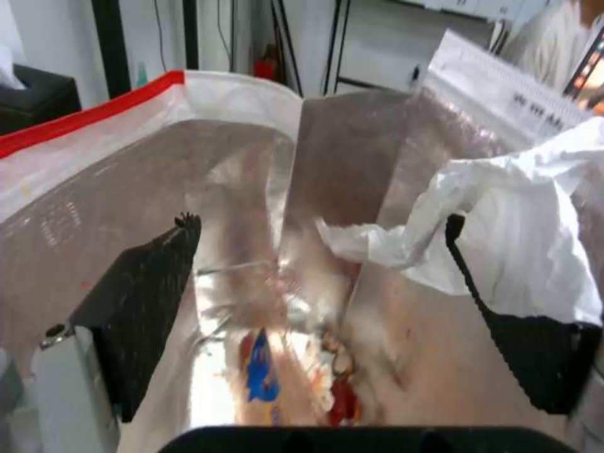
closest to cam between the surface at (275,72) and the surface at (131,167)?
Closer: the surface at (131,167)

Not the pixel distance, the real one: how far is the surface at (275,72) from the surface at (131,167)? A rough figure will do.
It comes to 2.5 metres.

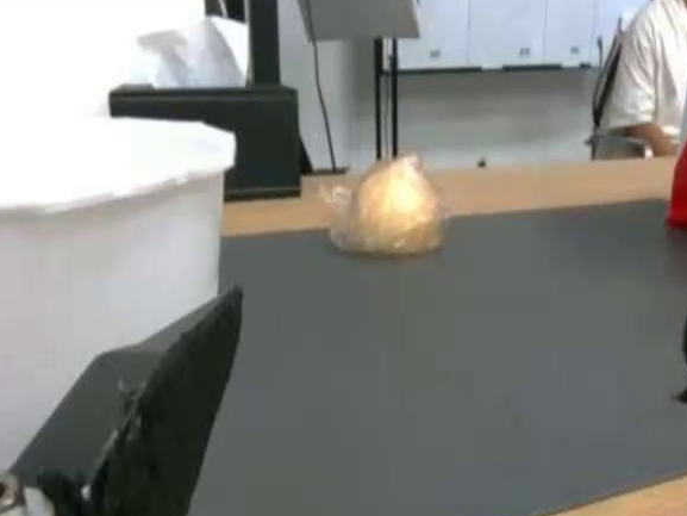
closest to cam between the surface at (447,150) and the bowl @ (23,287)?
Closer: the bowl @ (23,287)

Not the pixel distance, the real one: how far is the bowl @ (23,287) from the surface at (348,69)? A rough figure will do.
It comes to 2.9 metres.

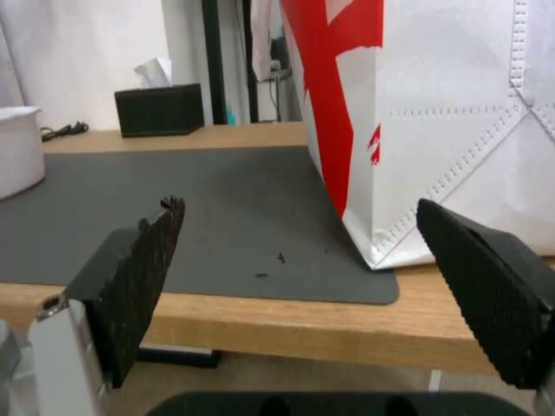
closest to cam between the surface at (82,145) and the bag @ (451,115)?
Closer: the bag @ (451,115)

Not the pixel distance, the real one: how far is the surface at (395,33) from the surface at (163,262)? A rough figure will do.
It comes to 0.2 metres.

